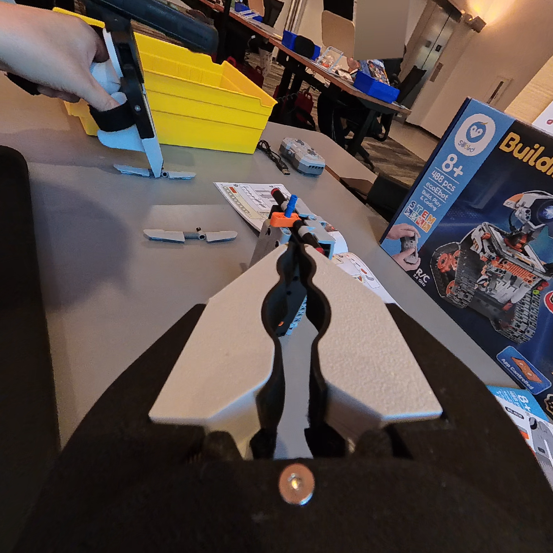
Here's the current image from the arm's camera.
As for the grey controller at (x=302, y=156) and the yellow bin at (x=205, y=96), the farther away is the grey controller.
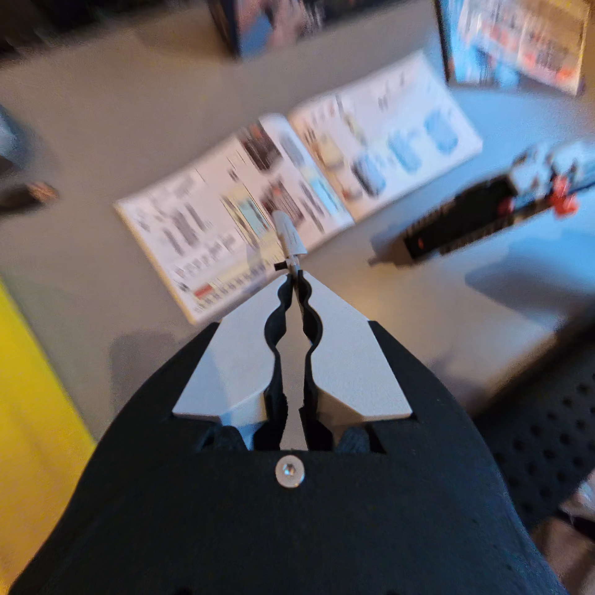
As for the surface at (x=528, y=233) and the surface at (x=166, y=116), the farther away is the surface at (x=528, y=233).
